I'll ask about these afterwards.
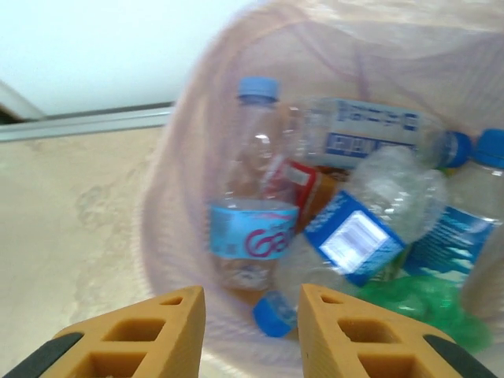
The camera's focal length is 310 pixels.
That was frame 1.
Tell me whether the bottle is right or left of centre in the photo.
Right.
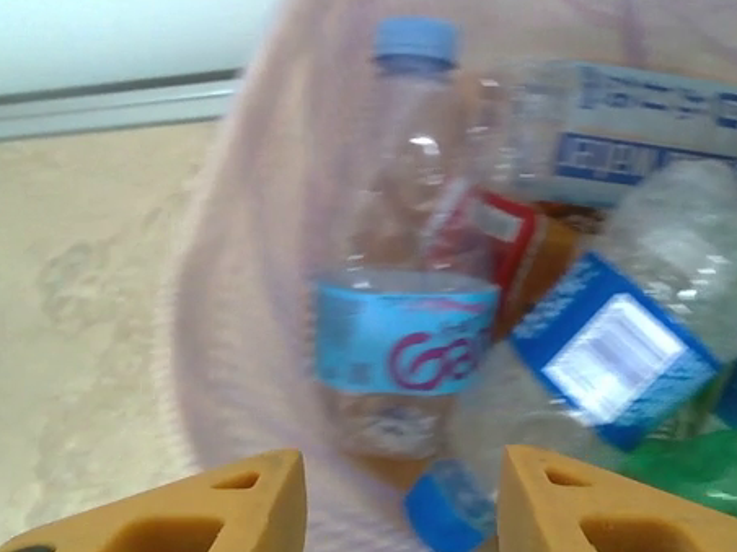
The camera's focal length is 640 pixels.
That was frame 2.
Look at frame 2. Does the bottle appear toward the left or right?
Right.
